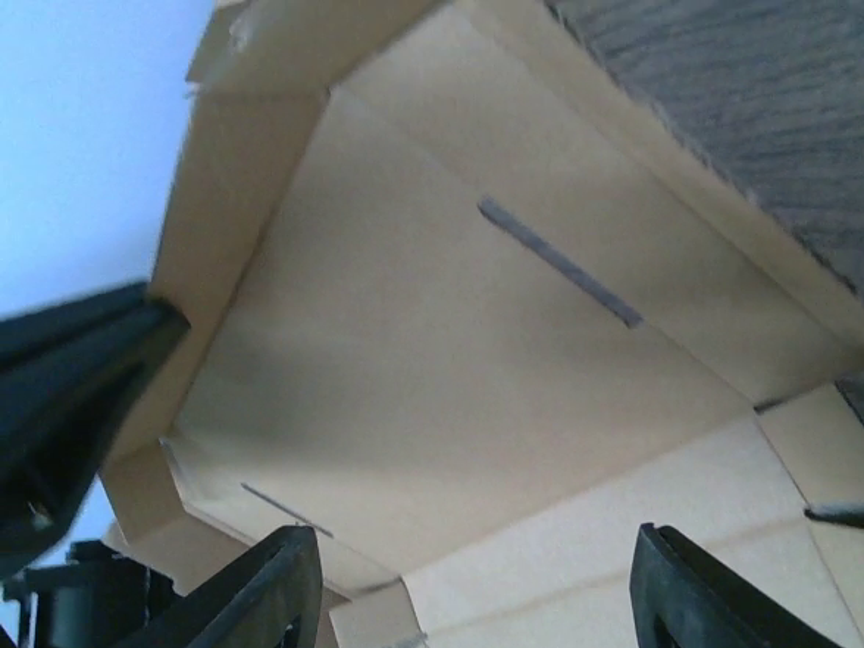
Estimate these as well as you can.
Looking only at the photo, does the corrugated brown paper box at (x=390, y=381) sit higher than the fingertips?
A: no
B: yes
B: yes
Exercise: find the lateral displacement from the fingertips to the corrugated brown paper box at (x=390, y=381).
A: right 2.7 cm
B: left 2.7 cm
B: left 2.7 cm
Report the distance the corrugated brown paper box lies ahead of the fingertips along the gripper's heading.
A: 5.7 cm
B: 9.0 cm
B: 9.0 cm
